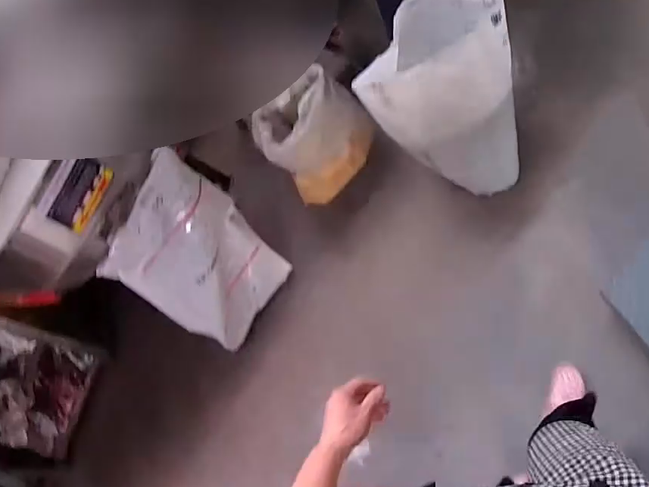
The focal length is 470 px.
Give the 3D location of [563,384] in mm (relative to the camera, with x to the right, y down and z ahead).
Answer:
(644, 391, 1116)

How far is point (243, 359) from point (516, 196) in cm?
111.8

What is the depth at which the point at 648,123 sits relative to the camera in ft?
4.339

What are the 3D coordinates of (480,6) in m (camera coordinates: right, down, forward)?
(0.347, -0.622, 1.046)

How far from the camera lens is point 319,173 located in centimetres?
160.7

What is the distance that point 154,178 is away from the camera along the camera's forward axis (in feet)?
4.239

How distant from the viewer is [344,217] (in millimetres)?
1672

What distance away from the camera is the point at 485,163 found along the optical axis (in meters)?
1.244

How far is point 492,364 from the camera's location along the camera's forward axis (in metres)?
1.257

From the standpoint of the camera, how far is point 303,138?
1453 millimetres

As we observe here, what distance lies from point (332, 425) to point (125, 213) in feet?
3.236

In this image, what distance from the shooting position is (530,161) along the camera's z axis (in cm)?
147.6

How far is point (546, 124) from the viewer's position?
154.0 centimetres

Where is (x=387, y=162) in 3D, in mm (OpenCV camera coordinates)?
(213, -285, 1633)

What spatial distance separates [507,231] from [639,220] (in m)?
0.406

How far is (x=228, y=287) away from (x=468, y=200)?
850mm
